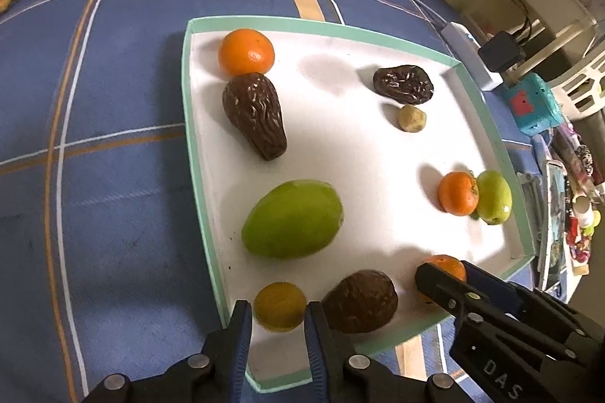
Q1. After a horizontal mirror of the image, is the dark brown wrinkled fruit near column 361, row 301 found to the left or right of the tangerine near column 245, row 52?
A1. left

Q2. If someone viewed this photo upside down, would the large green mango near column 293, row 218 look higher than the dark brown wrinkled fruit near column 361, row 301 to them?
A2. no

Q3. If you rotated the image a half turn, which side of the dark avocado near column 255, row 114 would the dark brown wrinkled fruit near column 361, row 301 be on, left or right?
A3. left

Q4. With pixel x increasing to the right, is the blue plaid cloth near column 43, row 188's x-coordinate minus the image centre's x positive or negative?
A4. negative

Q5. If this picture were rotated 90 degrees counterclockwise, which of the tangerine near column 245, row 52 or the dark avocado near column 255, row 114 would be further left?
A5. the tangerine

